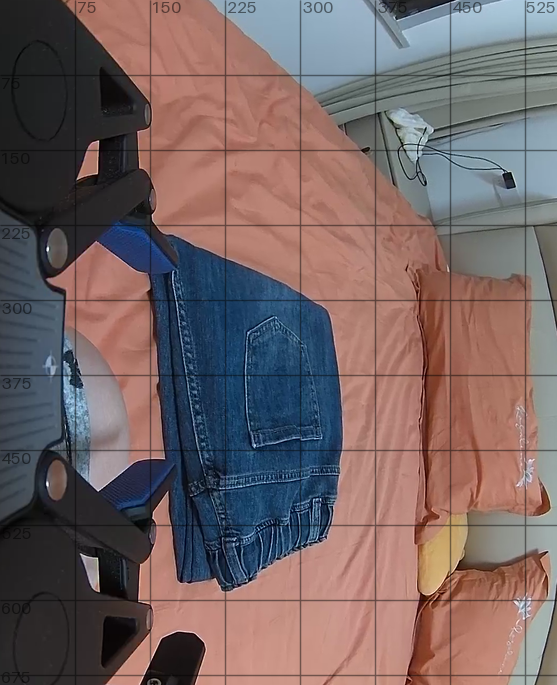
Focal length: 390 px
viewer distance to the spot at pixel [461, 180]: 54 in
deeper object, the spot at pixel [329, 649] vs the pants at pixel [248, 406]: The spot at pixel [329, 649]
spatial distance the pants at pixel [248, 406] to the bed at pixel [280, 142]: 17 in
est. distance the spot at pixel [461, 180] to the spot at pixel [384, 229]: 32 in
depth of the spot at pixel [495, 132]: 52 in
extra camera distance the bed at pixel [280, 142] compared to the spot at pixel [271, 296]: 4 in
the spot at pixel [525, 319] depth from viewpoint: 39 in
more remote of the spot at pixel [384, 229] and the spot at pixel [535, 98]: The spot at pixel [535, 98]
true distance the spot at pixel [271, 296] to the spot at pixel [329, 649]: 22 in
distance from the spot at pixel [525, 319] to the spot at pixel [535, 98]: 38 in
